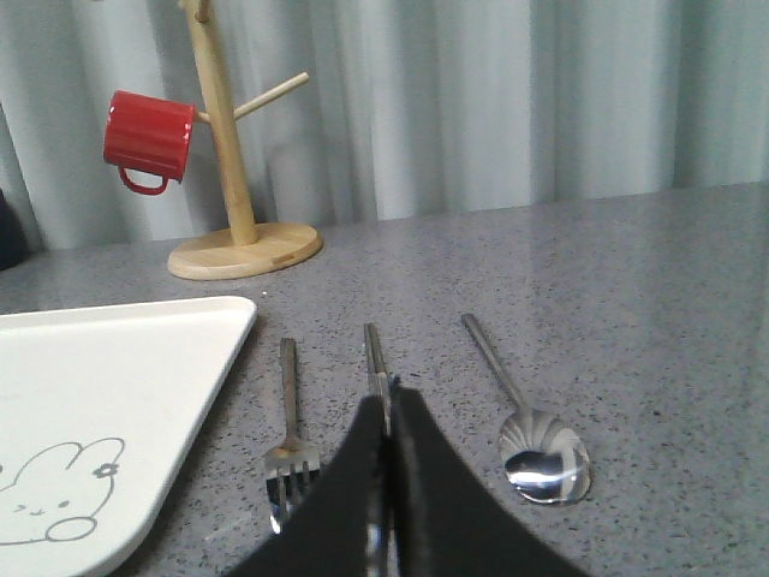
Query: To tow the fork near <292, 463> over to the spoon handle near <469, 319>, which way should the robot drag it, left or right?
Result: Right
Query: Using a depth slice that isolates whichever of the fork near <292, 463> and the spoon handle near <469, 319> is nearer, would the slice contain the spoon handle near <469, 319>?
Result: No
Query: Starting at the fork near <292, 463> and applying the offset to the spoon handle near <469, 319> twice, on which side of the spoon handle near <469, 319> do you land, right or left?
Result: Right
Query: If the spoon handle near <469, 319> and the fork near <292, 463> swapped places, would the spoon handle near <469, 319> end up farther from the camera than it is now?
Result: No
